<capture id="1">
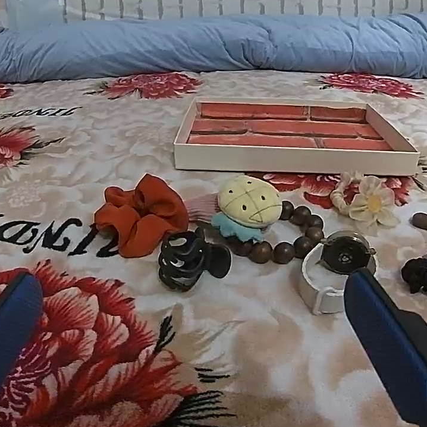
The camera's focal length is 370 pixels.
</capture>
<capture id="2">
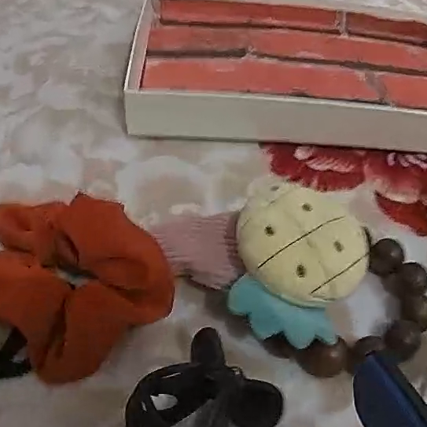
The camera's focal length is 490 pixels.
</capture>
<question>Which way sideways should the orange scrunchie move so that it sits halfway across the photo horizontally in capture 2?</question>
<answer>Right</answer>
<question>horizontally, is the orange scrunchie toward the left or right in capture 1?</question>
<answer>Left</answer>
